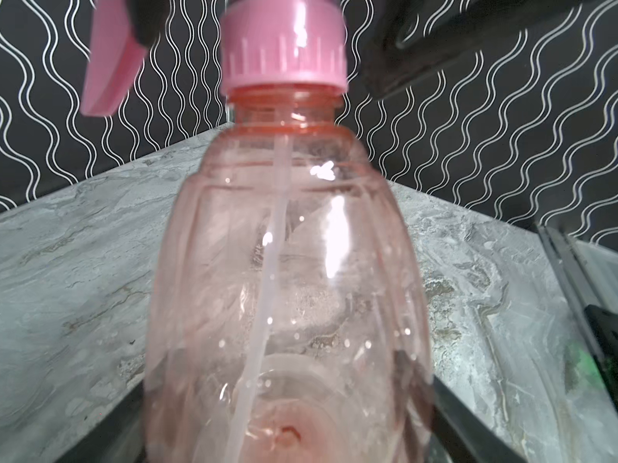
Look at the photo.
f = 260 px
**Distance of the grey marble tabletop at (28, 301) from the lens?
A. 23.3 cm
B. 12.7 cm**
A

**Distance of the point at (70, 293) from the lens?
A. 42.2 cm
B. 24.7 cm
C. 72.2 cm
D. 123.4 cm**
B

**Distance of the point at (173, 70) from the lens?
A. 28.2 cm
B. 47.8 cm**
B

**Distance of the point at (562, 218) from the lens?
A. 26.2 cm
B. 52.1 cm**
B

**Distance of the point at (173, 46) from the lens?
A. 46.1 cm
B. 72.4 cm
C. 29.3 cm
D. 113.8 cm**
A

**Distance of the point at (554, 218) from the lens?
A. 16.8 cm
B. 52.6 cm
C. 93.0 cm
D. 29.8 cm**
B

